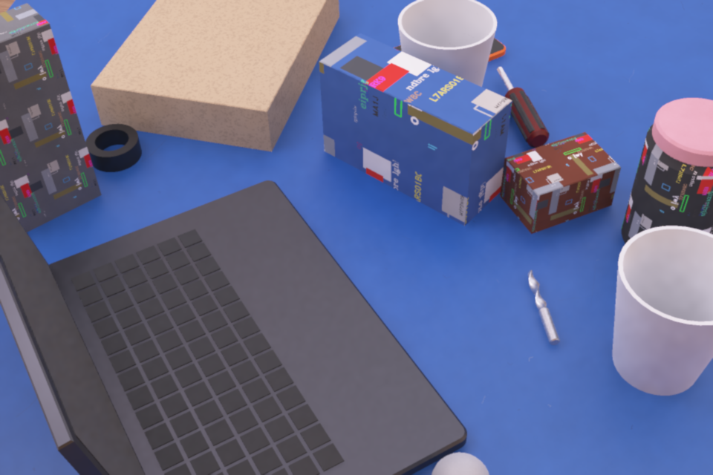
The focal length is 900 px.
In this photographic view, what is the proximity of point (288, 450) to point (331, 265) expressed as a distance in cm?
17.8

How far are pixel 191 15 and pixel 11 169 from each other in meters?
0.290

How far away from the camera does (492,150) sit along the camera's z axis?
2.516 ft

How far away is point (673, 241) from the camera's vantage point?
0.657m

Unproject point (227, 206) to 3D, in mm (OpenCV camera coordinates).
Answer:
(-115, -27, 804)

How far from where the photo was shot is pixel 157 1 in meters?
0.977

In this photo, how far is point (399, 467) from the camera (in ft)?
2.029

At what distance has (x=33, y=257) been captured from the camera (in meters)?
0.671

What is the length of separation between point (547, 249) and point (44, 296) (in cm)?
41.1

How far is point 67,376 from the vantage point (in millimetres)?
506

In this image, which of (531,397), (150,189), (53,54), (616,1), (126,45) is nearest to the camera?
(531,397)

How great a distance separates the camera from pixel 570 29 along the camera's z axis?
3.319 feet

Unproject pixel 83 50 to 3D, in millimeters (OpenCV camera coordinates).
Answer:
(-303, -208, 1002)

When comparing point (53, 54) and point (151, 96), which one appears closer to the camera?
point (53, 54)

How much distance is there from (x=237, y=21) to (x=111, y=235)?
0.284 metres

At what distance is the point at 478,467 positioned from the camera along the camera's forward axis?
0.590 meters

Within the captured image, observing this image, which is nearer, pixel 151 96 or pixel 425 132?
pixel 425 132
